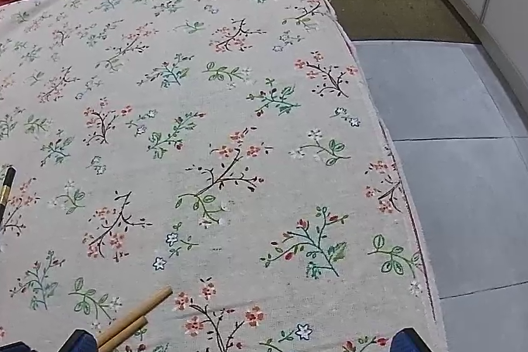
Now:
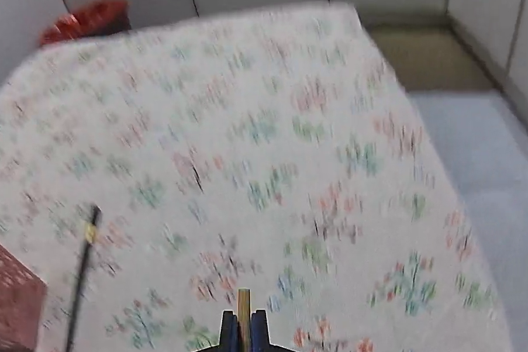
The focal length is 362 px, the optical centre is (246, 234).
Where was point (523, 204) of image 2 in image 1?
[493, 159]
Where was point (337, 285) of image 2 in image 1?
[228, 242]
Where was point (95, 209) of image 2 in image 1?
[11, 170]
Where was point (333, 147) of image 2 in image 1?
[246, 89]
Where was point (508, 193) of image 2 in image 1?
[478, 146]
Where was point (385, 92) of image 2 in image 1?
[315, 28]
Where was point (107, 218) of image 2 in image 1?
[20, 178]
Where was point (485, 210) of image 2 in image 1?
[450, 162]
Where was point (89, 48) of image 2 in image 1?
[28, 7]
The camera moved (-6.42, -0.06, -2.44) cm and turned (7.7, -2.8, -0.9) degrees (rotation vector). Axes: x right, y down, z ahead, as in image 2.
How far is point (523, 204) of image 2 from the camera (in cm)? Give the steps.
Same point in image 1: (493, 159)
Lens distortion: too large to triangulate
Estimated depth ≈ 57.5 cm
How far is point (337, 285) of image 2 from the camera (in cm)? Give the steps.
Same point in image 1: (228, 242)
Lens distortion: small
With the camera's turn undone = (228, 242) rotated by (-7.7, 2.8, 0.9) degrees = (245, 291)
Shift in x = 245 - 337 = -92 px
Pixels from centre = 245 - 246 = -1 px
Depth = (focal length · move right - pixels from centre · move ahead) / shift = (362 · (-6.42) - (-1) · (-2.44)) / (-92) = (-2324.04 - 2.44) / (-92) = -2326.48 / (-92) = 25.3 cm
